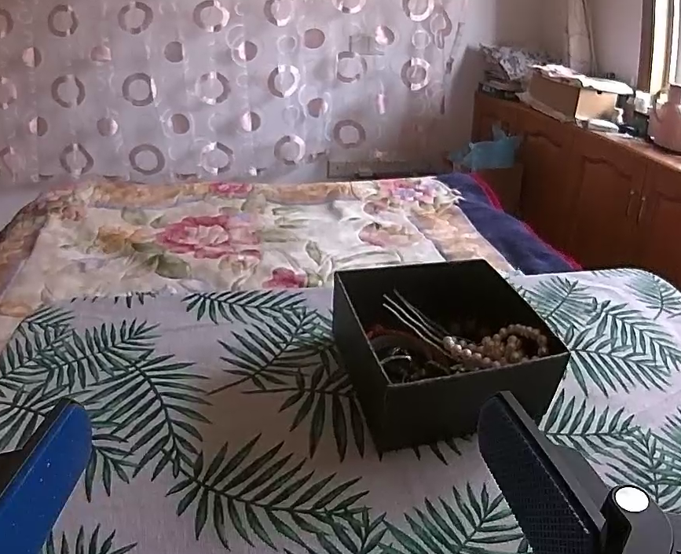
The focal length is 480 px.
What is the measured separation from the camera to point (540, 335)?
305 mm

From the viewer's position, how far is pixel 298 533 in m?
0.228

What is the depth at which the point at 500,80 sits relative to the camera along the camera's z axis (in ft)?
6.879

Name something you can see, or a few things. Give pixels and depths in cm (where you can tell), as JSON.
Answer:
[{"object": "black open box", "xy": [476, 396]}, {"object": "leaf-print cloth", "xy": [254, 516], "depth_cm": 23.5}, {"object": "floral quilt", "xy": [223, 232], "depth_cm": 121.7}, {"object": "pearl string", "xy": [503, 342]}]

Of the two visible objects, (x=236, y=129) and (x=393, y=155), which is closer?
(x=236, y=129)

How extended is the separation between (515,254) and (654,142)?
0.916 meters

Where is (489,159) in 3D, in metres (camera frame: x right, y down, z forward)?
(0.632, -0.482, 1.920)

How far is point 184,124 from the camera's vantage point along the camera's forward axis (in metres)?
1.969

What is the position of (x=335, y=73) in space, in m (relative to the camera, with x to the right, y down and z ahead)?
(-0.006, -0.911, 2.040)

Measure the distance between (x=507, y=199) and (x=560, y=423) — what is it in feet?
5.949

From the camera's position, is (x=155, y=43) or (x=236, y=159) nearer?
(x=155, y=43)

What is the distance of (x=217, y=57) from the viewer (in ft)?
6.136

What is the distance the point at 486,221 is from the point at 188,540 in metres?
1.275

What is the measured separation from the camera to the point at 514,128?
1983 millimetres

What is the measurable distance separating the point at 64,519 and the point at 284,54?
2.056m

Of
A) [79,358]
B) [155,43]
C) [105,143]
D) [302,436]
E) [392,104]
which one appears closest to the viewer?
[302,436]

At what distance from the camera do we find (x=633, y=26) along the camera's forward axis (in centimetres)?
160.0

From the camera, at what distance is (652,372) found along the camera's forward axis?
0.346 meters
